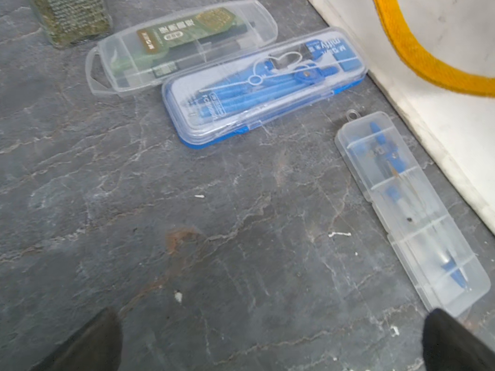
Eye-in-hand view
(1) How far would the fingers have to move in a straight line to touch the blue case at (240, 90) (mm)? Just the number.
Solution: 147
